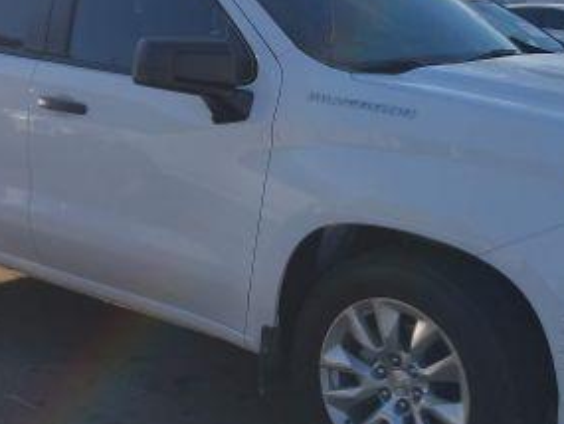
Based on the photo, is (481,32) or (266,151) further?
(481,32)

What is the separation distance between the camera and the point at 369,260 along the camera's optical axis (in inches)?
136

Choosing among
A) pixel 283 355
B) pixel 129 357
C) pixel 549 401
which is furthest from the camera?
pixel 129 357

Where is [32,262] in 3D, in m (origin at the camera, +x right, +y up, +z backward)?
(-1.08, -0.22, -4.54)

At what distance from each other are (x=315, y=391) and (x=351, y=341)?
0.23m

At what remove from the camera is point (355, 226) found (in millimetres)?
3566

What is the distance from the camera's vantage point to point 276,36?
12.2 feet

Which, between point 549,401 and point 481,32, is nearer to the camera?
point 549,401

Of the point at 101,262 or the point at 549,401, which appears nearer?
the point at 549,401

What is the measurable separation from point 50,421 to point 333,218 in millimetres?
1565

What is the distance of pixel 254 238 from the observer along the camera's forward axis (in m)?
3.68

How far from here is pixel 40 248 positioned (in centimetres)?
443

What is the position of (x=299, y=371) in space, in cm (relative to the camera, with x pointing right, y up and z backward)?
(6, -56, -368)

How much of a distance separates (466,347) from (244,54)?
131 centimetres

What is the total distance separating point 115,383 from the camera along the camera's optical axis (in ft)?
15.1

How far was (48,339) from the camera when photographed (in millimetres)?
5127

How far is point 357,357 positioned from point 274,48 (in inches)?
43.6

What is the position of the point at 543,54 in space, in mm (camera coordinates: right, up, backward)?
(1085, 654, -4366)

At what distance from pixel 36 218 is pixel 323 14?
147 cm

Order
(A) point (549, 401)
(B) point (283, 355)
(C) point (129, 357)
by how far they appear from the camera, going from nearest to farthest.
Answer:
1. (A) point (549, 401)
2. (B) point (283, 355)
3. (C) point (129, 357)

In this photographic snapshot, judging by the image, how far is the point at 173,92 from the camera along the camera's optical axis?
3.85m

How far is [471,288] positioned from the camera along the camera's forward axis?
3.21 metres

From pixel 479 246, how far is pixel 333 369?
29.8 inches
